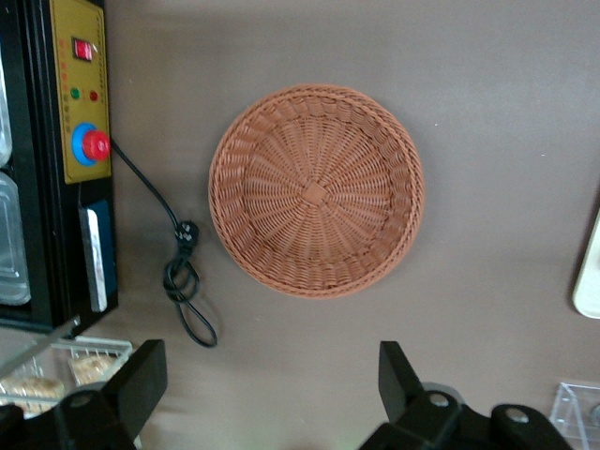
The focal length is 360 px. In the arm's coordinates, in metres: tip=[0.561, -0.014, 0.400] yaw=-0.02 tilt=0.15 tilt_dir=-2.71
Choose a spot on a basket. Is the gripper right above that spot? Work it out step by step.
Basket: pixel (318, 189)
Going straight down, the gripper lands at: (328, 206)
Offset right in the image ≈ -0.013 m
Offset up in the image ≈ 0.024 m
Image right, in the arm's axes = (cos(yaw), sin(yaw)) = (cos(-0.02), sin(-0.02)) = (1.000, -0.020)
Image up, in the arm's axes = (-sin(yaw), cos(yaw)) = (0.020, 1.000)
Move = offset right × image right + offset up × image up = -0.013 × (1.000, -0.020) + 0.024 × (0.020, 1.000) = (-0.013, 0.024) m
Goal = tip + move = (0.561, -0.014) + (-0.013, 0.024) = (0.548, 0.010) m
Distance to move = √((-0.013)² + 0.024²) = 0.027 m
Lined up (within 0.02 m)? 0.027 ≥ 0.02, so no
